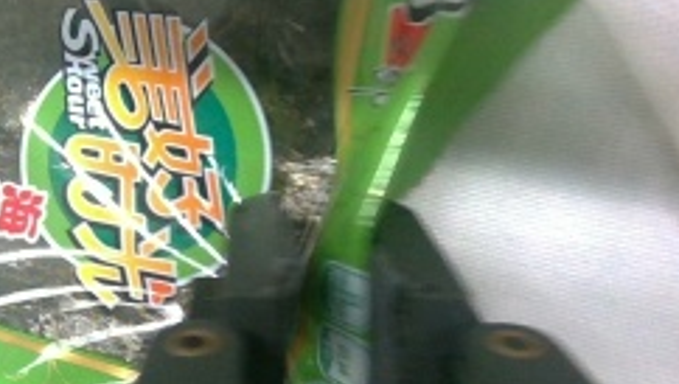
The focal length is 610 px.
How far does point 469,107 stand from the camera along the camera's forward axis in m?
0.110

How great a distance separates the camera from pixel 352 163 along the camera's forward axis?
3.26 inches

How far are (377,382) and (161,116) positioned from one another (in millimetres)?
61

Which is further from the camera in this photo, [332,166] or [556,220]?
[556,220]

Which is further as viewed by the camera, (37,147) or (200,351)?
(37,147)

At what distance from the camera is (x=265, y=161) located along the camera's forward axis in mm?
103

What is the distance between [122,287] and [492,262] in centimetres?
6.6

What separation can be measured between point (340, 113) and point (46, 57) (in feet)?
0.194

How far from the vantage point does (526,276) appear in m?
0.109

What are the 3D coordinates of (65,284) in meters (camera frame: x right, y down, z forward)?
(-0.050, 0.017, 0.106)

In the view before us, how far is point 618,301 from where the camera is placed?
105 millimetres

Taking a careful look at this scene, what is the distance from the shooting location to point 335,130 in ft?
0.327

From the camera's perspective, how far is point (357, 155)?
8.3cm

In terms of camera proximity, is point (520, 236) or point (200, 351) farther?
point (520, 236)

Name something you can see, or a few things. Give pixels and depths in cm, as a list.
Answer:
- bright green snack packet (96,158): 10.8 cm

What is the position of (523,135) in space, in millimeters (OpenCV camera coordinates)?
(31, -10, 110)

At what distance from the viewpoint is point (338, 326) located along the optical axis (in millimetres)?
80

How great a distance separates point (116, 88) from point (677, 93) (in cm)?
8.9
